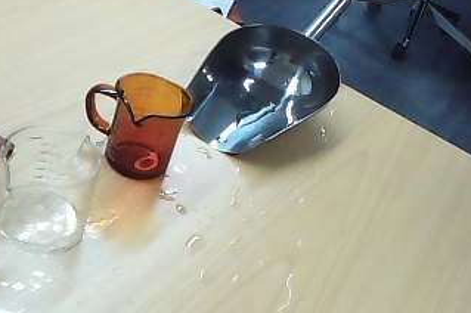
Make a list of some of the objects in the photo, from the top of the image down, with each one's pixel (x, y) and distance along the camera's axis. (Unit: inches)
- metal scoop: [257, 83], 25.4 in
- amber glass pitcher: [152, 109], 20.0 in

